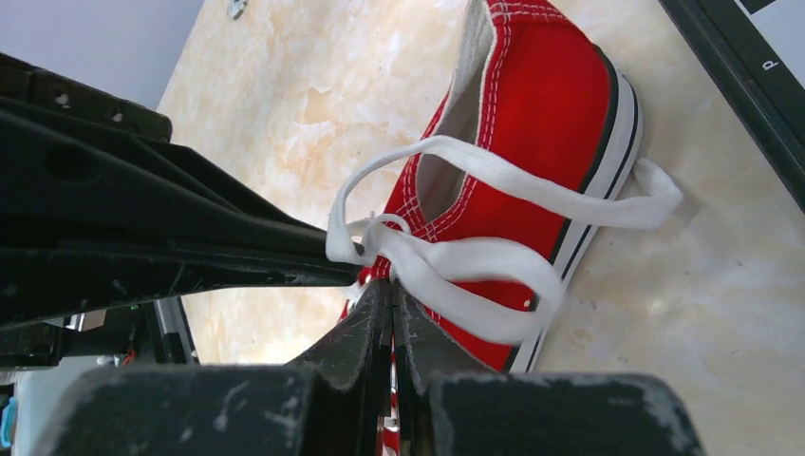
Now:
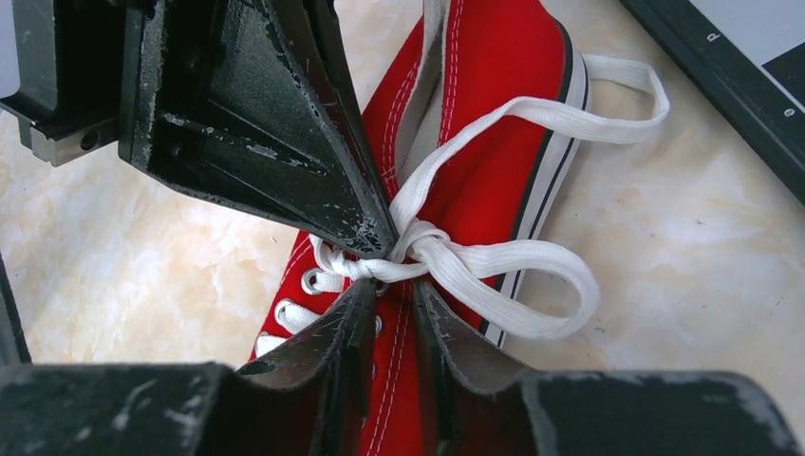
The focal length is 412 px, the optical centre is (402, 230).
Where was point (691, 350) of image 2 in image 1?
[712, 391]
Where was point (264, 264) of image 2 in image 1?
hidden
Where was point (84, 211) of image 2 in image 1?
hidden
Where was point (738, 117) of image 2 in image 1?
[783, 162]
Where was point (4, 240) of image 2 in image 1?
hidden
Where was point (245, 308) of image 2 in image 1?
[326, 297]
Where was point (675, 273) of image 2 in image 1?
[705, 313]
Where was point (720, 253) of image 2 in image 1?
[757, 298]
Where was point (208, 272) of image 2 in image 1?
hidden
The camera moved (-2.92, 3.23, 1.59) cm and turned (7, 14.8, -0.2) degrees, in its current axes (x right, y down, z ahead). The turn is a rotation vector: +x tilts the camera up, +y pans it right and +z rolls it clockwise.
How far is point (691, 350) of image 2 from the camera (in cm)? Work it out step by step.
Same point in image 1: (712, 391)
Lens distortion: small
Corrected for the turn = (712, 391) rotated by (-7, -14.8, 0.2) degrees = (580, 425)
Disparity in x = 580 - 691 = -111 px
Pixels from centre = 580 - 402 = 178 px
Depth = (focal length × move right - pixels from centre × move ahead) / disparity = (412 × (-2.92) - 178 × 1.59) / (-111) = (-1203.04 - 283.02) / (-111) = -1486.06 / (-111) = 13.4 cm
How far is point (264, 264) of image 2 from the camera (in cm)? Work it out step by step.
Same point in image 1: hidden, so can't triangulate
Depth by eye ≈ 22.5 cm
